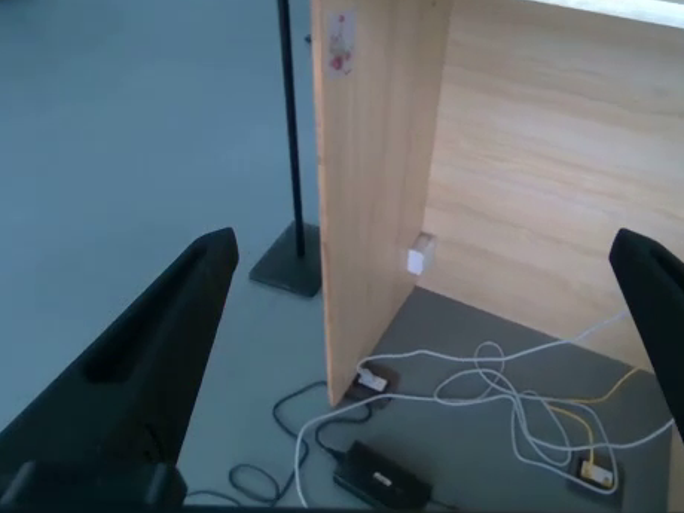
- the spot at [629, 431] depth (from camera): 106cm
- camera range to the spot at [301, 249]: 146cm
- depth reading for the spot at [522, 362]: 121cm
- the spot at [48, 39] rearward offset from the spot at [278, 439]: 155cm
- lens-to-spot at [626, 443] distance: 105cm
- sensor-to-spot at [24, 34] distance: 271cm
